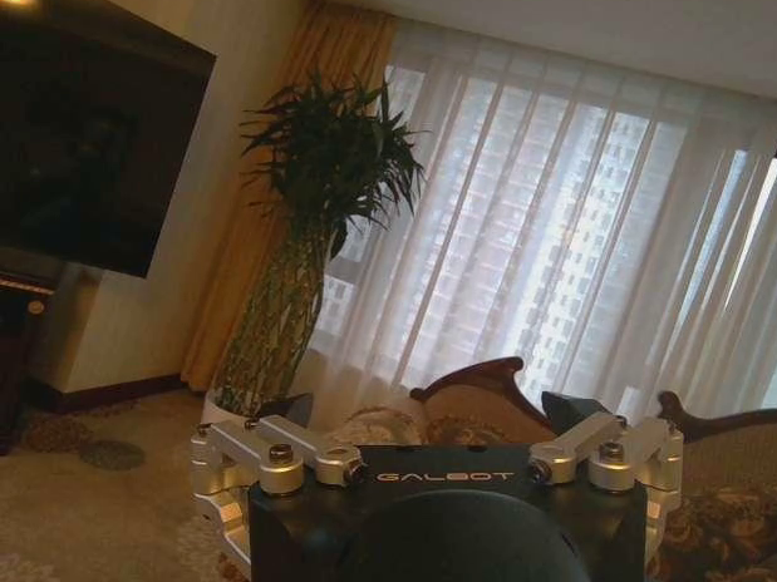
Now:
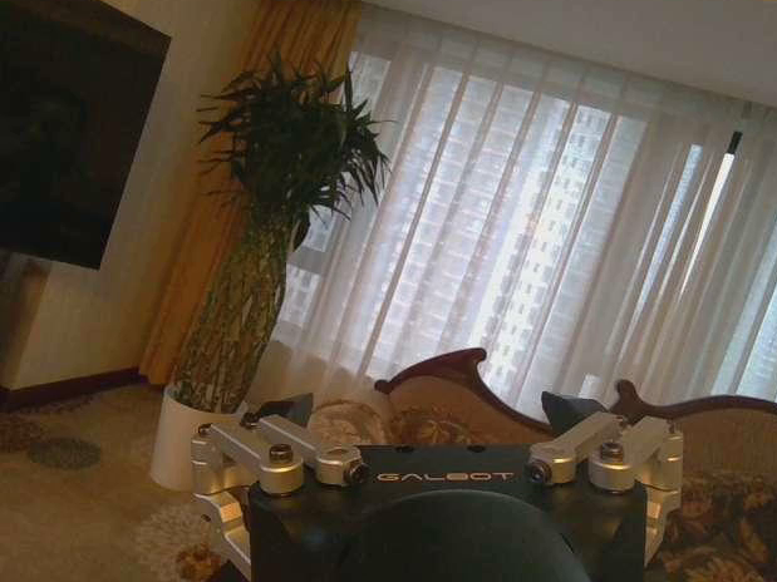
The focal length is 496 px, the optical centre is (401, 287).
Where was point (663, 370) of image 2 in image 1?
[707, 383]
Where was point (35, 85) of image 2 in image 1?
[93, 105]
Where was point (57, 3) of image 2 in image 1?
[114, 28]
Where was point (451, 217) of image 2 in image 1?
[485, 229]
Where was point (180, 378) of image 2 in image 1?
[220, 384]
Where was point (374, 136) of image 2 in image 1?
[410, 146]
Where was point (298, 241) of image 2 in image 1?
[335, 250]
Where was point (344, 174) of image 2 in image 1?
[380, 185]
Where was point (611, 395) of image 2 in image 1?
[654, 407]
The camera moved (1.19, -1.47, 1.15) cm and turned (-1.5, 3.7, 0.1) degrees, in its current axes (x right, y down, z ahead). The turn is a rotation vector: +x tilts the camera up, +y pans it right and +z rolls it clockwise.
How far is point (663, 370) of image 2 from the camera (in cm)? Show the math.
Same point in image 1: (707, 383)
Lens distortion: small
Corrected for the turn = (707, 383) rotated by (1.5, -3.7, -0.1) degrees = (663, 366)
Disparity in y = 366 − 370 = -4 px, too small to triangulate
Depth by eye ≈ 232.8 cm
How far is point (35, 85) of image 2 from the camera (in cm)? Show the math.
Same point in image 1: (93, 105)
Lens distortion: small
Corrected for the turn = (93, 105) rotated by (1.5, -3.7, -0.1) degrees = (43, 82)
Disparity in x = 43 − 35 = 8 px, too small to triangulate
Depth by eye ≈ 157.2 cm
